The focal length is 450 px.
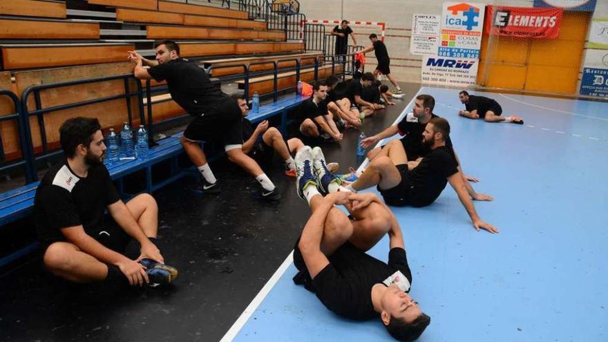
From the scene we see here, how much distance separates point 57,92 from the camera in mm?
4078

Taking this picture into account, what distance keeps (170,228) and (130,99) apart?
1.64 m

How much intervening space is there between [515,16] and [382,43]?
5.67 meters

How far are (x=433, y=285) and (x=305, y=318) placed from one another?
1101mm

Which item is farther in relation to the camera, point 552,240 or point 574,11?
point 574,11

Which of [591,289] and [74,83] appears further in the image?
[74,83]

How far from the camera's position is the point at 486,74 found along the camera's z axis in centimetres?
1730

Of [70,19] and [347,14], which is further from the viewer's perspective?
[347,14]

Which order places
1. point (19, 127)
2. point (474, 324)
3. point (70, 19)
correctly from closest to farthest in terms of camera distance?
point (474, 324), point (19, 127), point (70, 19)

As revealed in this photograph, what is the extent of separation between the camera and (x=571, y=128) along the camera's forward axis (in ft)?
32.6

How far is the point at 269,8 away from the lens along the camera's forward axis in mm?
17172

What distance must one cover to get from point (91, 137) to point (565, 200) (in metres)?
5.23

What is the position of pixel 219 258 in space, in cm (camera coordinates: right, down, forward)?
(-70, 72, 370)

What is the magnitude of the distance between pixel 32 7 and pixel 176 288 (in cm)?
443

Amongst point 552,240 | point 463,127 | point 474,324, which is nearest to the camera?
point 474,324

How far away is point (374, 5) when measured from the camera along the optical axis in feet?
58.6

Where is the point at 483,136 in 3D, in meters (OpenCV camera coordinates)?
(3.55, -0.68, 8.88)

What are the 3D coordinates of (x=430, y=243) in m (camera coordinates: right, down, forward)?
(1.17, 0.67, 4.16)

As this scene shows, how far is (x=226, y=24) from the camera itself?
38.4ft

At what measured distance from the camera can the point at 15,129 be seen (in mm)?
3717

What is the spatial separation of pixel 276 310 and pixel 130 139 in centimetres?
247

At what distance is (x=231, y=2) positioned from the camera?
15039 millimetres

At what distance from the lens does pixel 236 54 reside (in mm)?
10734
